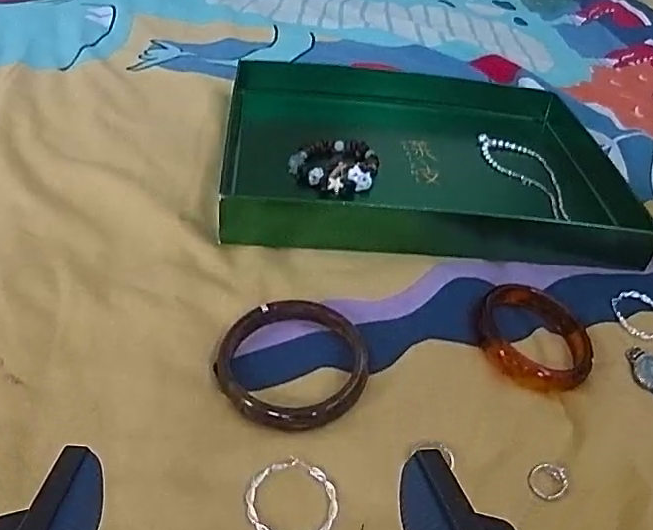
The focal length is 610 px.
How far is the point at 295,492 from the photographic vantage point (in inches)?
9.85

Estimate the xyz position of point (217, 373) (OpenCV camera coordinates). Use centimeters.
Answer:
(-5.3, 5.3, 29.4)

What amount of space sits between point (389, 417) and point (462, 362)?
5.4cm

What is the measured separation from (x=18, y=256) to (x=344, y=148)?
250mm

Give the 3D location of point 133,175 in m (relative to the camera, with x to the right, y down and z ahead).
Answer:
(-0.136, -0.065, 0.418)

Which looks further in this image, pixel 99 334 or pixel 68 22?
pixel 68 22

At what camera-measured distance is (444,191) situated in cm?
43.9

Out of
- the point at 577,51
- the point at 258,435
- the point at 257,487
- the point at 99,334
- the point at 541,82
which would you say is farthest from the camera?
the point at 577,51

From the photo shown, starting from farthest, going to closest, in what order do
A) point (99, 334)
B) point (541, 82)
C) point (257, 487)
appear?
point (541, 82) → point (99, 334) → point (257, 487)

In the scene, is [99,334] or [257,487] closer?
[257,487]

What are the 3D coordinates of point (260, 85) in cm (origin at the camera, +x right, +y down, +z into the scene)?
(-5.6, -16.0, 52.6)

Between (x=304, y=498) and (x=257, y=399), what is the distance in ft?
0.18

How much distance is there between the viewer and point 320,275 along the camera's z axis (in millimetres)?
357

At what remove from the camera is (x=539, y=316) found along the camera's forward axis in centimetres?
35.4

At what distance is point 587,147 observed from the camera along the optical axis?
1.604 feet

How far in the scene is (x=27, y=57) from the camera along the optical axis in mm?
581

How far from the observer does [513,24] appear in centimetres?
82.4

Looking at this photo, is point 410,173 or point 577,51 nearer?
point 410,173

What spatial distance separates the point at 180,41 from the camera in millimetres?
640

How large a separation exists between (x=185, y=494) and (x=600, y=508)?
191 millimetres

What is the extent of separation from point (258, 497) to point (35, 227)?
233 millimetres

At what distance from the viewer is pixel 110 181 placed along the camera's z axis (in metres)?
0.41

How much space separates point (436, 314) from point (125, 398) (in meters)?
0.17
